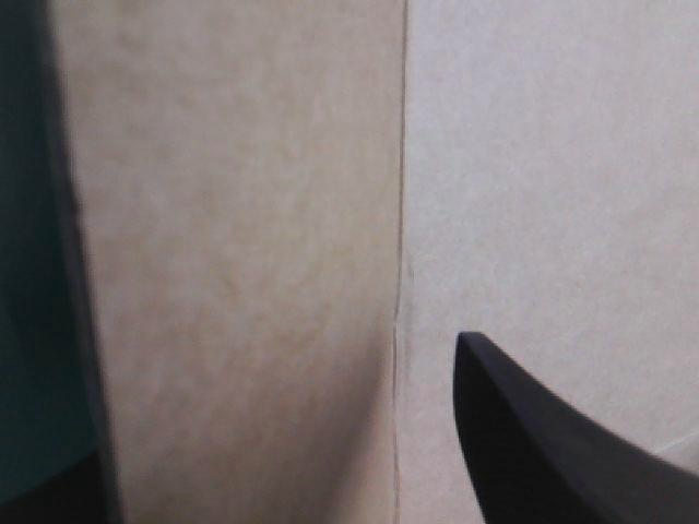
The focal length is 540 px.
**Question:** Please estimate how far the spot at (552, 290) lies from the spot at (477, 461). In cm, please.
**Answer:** 10 centimetres

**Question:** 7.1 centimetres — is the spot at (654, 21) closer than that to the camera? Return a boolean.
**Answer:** false

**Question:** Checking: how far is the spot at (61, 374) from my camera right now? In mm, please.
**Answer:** 133 millimetres

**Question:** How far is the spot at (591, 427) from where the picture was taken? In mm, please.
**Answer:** 80 millimetres

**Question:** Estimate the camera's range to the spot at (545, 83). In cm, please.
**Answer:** 16 centimetres

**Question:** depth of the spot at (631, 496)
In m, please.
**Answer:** 0.06 metres

